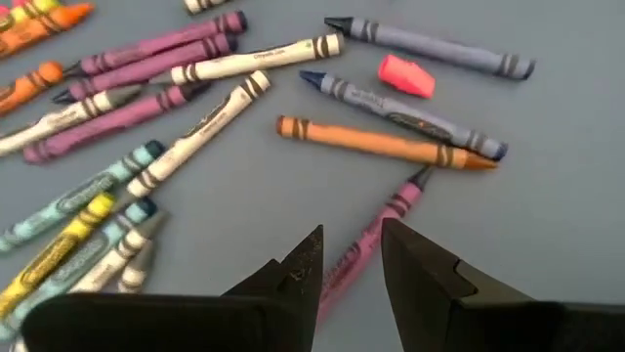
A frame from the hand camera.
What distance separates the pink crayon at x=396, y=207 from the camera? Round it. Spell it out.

Thirteen centimetres.

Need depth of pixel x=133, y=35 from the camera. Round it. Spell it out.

Sixteen centimetres.

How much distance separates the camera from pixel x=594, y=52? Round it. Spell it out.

Fourteen centimetres.

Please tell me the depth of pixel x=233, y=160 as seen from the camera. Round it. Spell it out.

Fourteen centimetres.

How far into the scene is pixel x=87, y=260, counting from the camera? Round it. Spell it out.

Thirteen centimetres.

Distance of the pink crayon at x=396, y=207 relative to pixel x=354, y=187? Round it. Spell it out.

Two centimetres.

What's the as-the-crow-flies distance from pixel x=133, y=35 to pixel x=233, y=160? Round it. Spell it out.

Eight centimetres.

